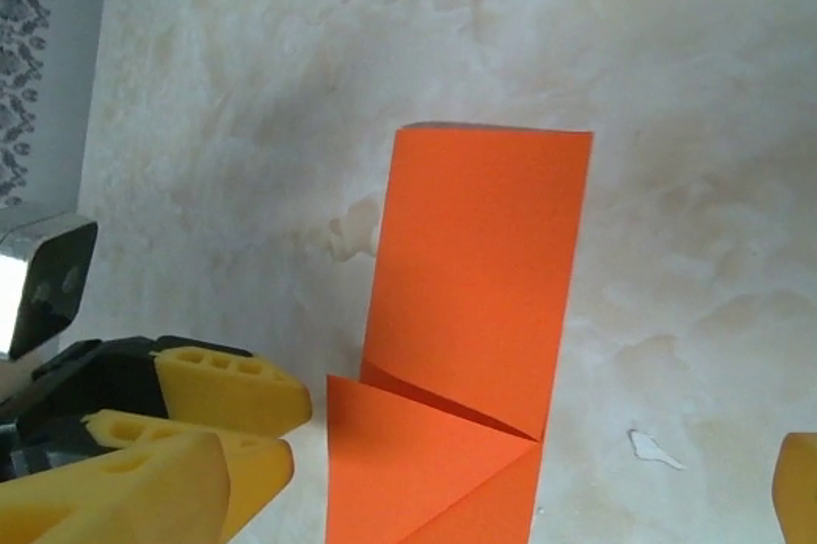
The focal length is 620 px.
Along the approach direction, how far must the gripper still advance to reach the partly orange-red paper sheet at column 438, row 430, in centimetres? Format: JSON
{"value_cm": 10}
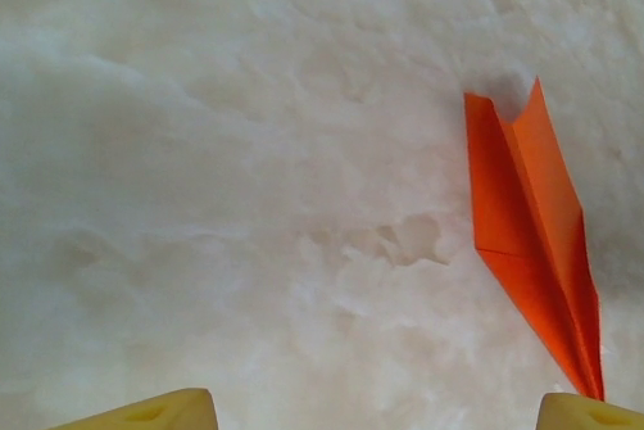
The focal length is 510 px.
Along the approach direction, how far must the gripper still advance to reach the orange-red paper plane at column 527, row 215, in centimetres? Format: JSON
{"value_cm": 20}
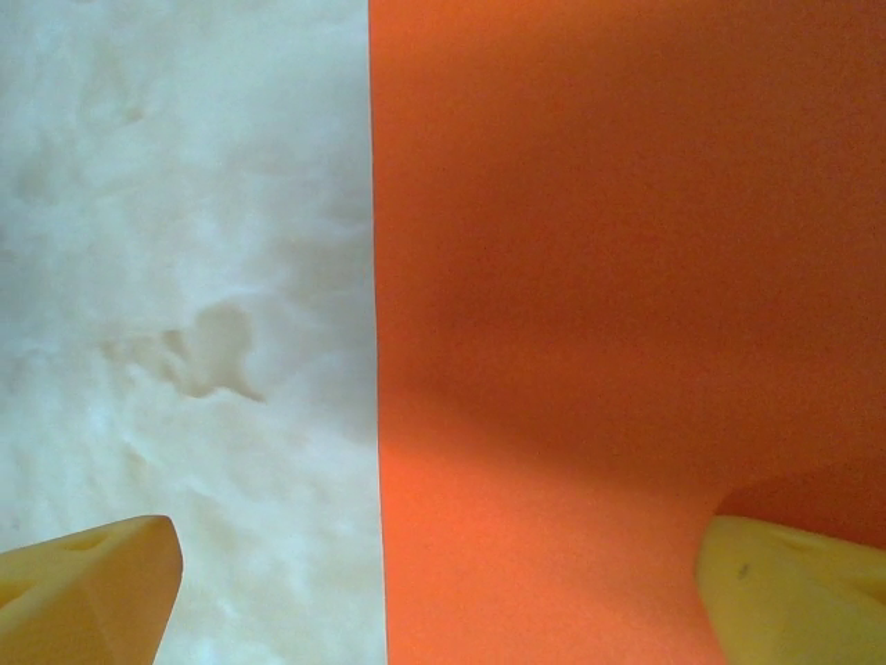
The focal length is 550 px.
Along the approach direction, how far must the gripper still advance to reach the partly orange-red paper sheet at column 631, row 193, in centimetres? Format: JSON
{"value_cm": 3}
